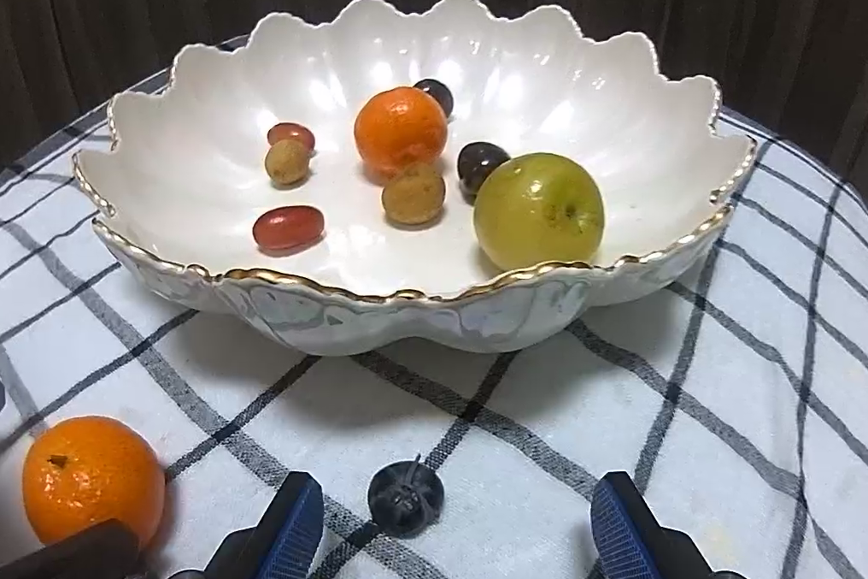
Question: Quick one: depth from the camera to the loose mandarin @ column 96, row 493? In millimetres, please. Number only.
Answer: 110

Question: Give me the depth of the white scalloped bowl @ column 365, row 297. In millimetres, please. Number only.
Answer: 120

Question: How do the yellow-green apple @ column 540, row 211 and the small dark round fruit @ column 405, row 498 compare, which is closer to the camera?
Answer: small dark round fruit

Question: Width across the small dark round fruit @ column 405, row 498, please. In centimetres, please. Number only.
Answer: 2.2

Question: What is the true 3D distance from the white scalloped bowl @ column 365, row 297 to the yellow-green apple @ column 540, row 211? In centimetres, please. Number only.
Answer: 7.9

